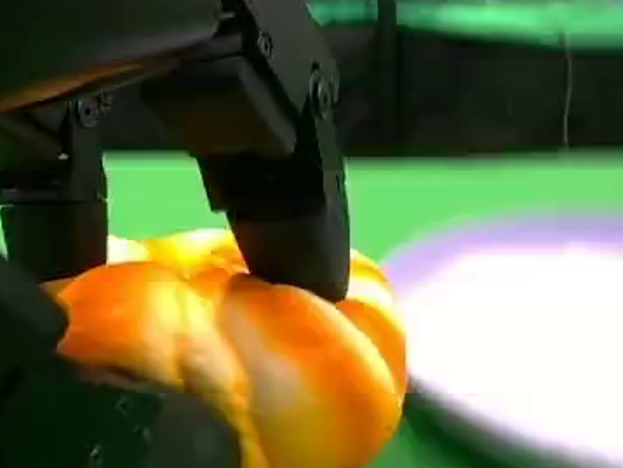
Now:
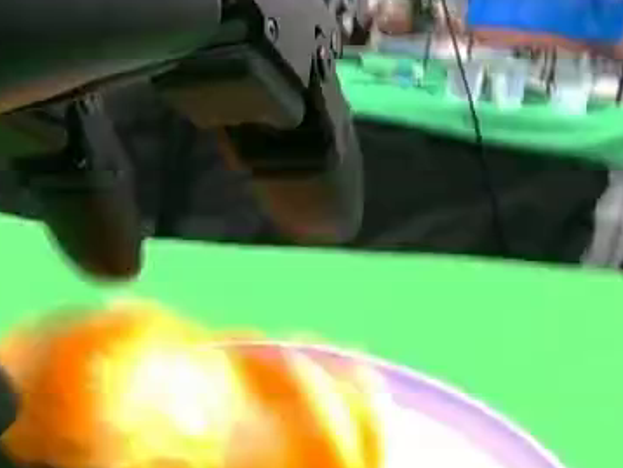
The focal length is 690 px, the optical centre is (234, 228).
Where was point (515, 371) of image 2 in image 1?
out of view
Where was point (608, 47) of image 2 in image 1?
out of view
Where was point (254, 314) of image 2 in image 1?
[530, 212]
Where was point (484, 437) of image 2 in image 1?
out of view
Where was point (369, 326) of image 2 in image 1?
out of view
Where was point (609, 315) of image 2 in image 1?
out of view
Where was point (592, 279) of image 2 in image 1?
out of view
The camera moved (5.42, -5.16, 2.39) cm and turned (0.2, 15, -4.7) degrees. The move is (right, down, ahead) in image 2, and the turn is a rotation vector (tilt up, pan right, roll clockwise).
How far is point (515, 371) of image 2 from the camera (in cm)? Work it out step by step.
Match in image 1: out of view, so can't triangulate
Estimated depth ≈ 38.3 cm
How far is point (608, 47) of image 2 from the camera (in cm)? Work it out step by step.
Match in image 1: out of view, so can't triangulate
Estimated depth ≈ 100.0 cm
